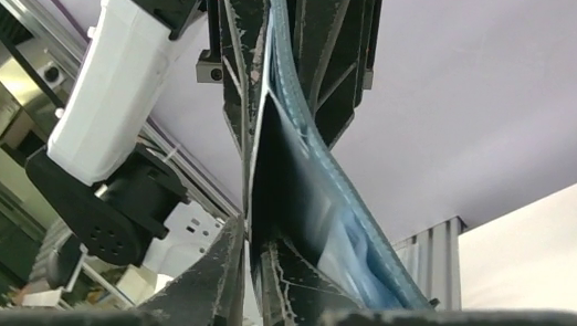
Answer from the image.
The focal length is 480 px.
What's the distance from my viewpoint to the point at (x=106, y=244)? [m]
0.414m.
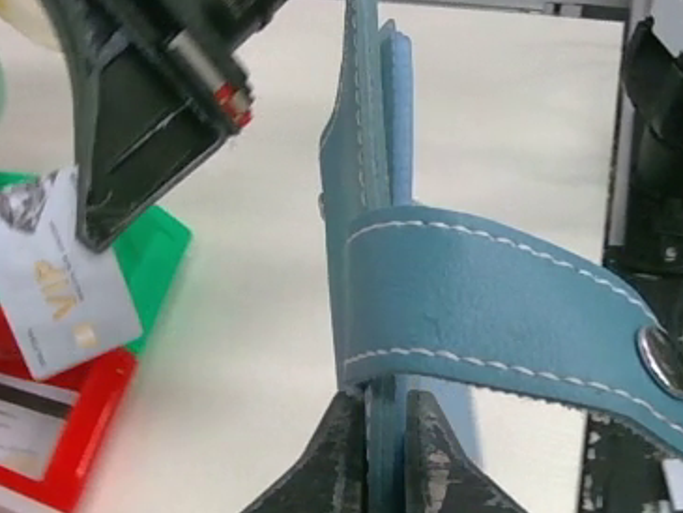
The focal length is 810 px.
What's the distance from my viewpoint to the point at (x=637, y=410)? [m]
0.089m.
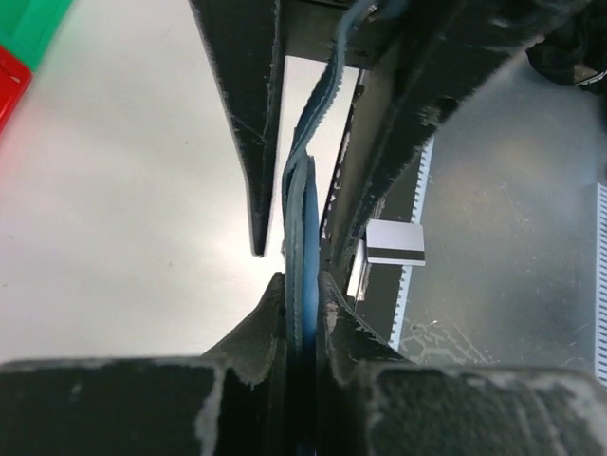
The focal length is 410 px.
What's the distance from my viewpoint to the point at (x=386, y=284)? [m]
0.492m.
